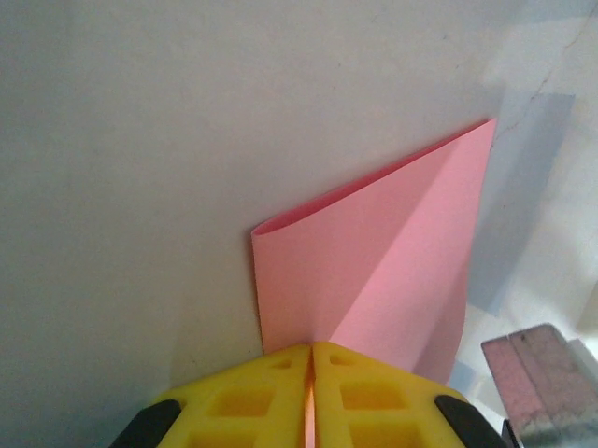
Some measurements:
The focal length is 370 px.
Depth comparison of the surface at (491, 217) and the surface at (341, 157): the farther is the surface at (491, 217).
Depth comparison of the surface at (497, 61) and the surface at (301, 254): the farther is the surface at (497, 61).
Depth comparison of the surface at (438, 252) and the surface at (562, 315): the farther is the surface at (562, 315).
